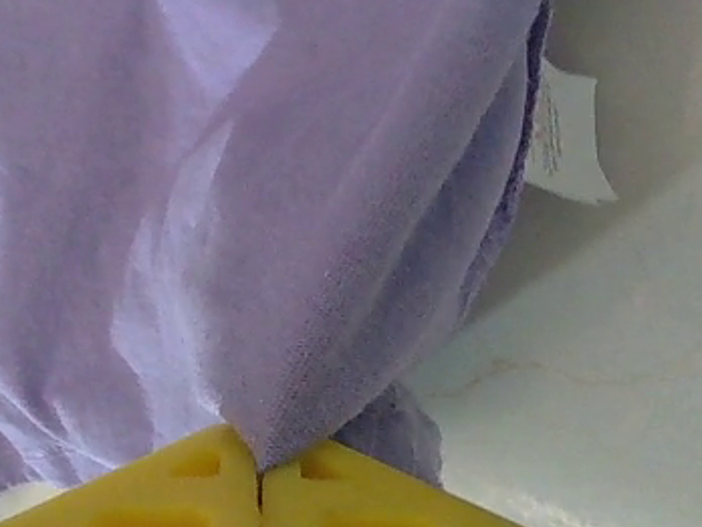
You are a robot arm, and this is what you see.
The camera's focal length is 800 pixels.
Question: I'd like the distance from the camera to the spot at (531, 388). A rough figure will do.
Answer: I'd estimate 20 cm.

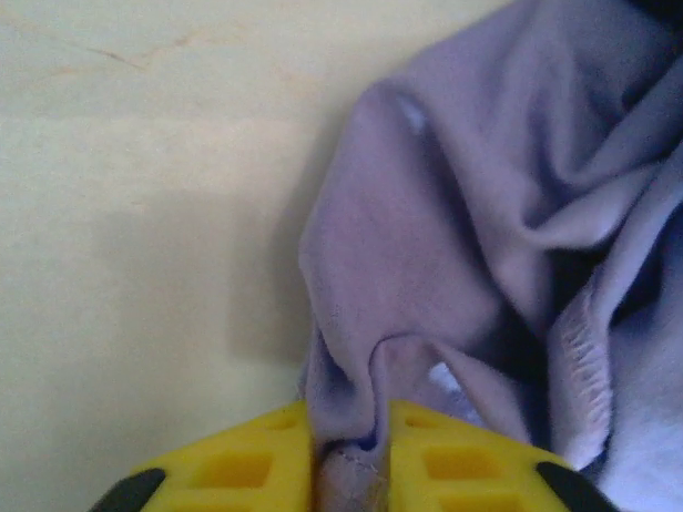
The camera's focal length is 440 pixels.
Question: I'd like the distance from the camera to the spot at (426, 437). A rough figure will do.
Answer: I'd estimate 7 cm.

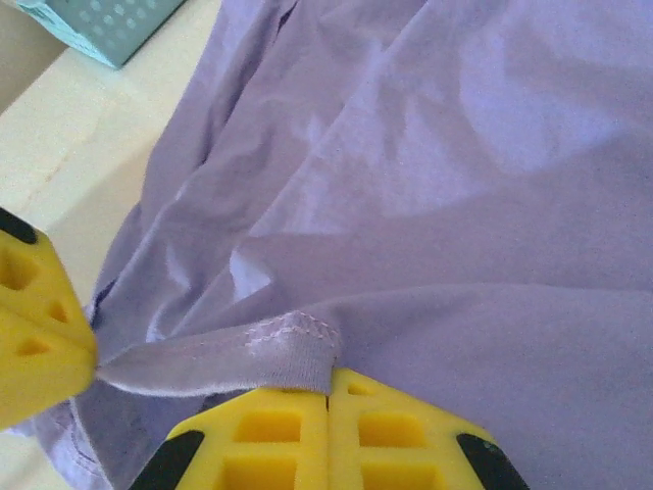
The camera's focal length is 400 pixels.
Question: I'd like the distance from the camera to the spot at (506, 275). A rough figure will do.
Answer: I'd estimate 18 cm.

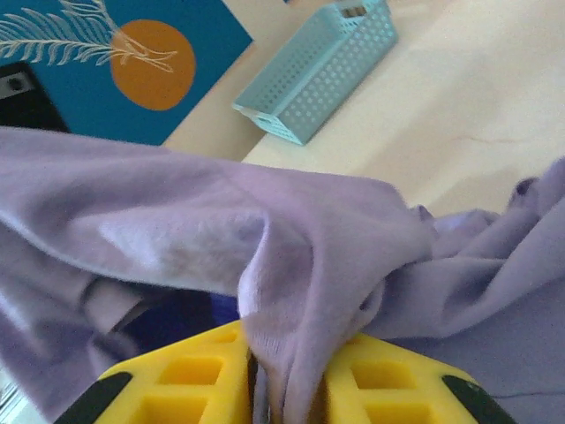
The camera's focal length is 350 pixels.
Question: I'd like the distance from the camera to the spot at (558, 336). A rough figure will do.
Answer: I'd estimate 20 cm.

